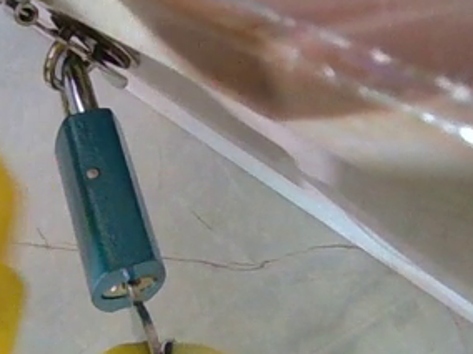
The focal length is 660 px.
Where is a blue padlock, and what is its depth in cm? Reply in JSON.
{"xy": [115, 238], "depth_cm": 8.9}
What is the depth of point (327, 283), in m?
0.124
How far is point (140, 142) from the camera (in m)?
0.168
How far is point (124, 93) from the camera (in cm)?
18.1
